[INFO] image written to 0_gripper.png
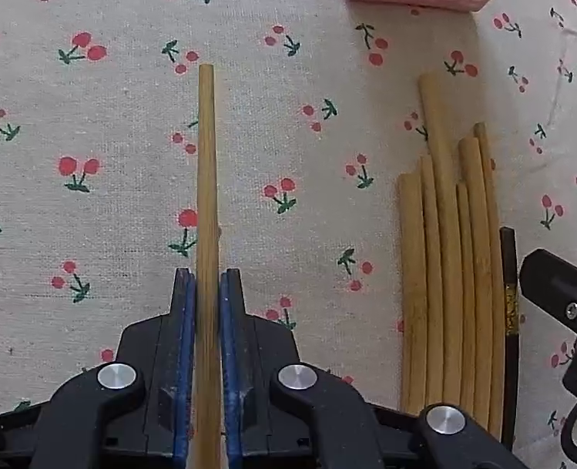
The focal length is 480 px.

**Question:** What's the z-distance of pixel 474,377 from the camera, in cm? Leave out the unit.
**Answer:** 16.6

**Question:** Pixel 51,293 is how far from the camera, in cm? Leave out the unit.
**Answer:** 13.4

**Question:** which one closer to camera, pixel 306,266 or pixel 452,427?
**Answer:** pixel 452,427

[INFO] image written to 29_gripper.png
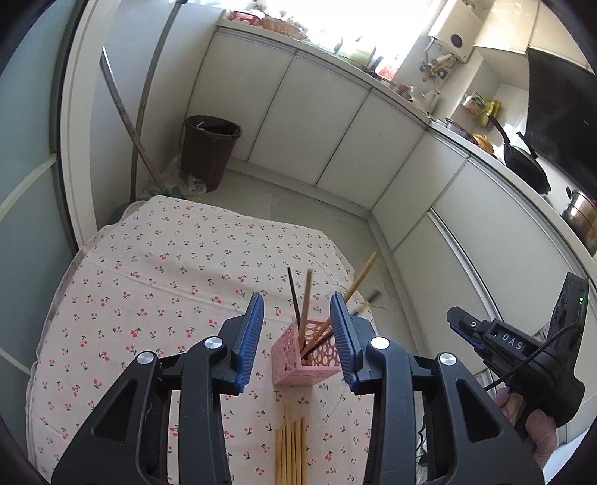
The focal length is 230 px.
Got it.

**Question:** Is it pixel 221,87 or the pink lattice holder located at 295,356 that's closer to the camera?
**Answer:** pink lattice holder located at 295,356

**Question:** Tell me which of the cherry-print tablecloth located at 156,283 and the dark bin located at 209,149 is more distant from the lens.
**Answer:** dark bin

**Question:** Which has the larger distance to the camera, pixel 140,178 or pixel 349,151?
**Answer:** pixel 349,151

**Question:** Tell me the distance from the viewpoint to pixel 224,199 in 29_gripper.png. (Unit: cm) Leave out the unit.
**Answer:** 101.1

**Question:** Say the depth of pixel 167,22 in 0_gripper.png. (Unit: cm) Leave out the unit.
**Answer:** 15.5

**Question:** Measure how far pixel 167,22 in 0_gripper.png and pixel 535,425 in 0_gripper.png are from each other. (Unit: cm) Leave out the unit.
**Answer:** 22.2

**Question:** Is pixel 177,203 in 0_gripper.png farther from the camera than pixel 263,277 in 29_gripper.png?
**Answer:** No

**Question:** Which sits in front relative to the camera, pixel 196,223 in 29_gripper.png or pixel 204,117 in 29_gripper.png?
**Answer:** pixel 196,223 in 29_gripper.png

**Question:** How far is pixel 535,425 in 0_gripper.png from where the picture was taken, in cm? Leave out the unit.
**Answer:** 17.5

